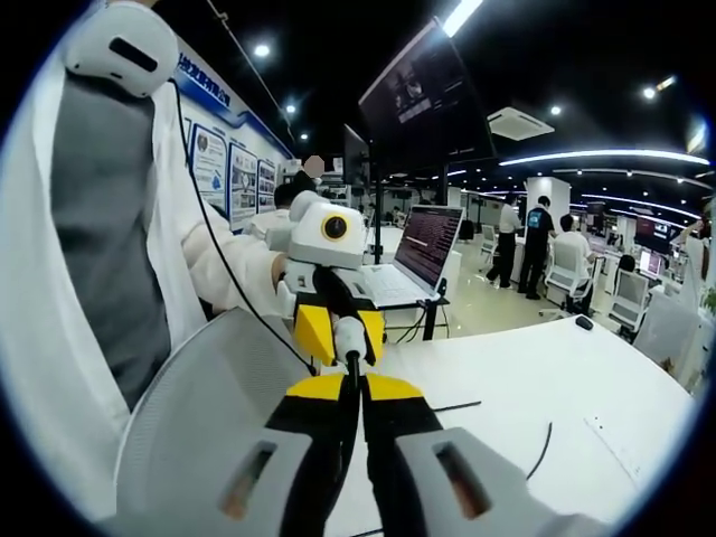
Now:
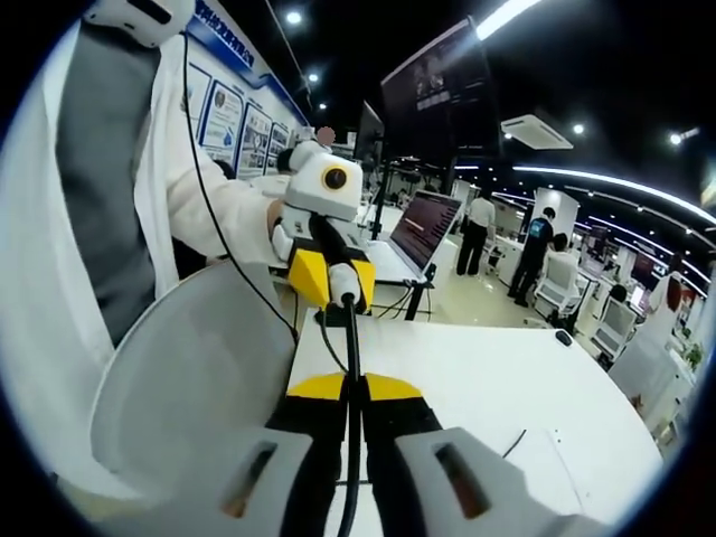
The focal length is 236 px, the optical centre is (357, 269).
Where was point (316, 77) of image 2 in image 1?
[293, 108]
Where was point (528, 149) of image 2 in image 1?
[511, 142]
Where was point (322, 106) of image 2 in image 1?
[304, 136]
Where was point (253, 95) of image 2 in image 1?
[234, 135]
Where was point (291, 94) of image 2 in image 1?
[271, 128]
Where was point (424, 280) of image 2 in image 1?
[437, 296]
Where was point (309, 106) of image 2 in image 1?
[291, 138]
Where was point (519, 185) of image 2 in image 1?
[509, 179]
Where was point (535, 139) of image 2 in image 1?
[516, 130]
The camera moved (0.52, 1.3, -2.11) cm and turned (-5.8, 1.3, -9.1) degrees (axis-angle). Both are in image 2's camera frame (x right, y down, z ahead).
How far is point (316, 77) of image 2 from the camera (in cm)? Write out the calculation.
Same point in image 1: (293, 108)
Lens distortion: too large to triangulate
Depth by eye ≈ 270.5 cm
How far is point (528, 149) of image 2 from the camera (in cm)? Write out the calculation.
Same point in image 1: (511, 142)
Lens distortion: too large to triangulate
Depth by eye ≈ 316.2 cm
